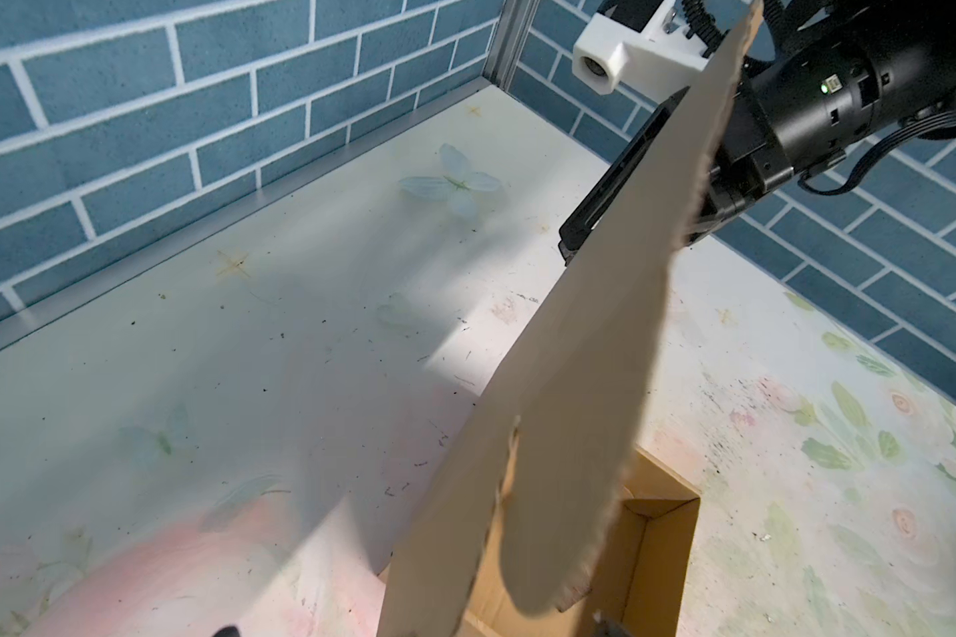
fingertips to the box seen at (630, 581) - 270 mm
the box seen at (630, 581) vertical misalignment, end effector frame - 169 mm down
